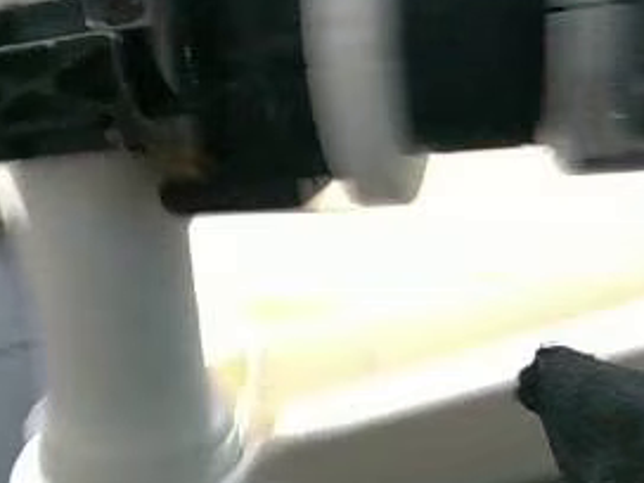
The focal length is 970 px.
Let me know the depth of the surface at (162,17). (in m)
0.140 metres
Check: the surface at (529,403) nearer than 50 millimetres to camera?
nope
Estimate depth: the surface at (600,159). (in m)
0.150 metres
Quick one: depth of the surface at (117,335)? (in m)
0.191 metres
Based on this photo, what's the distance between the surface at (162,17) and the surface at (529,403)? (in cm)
7.4 centimetres
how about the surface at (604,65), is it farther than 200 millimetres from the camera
nope
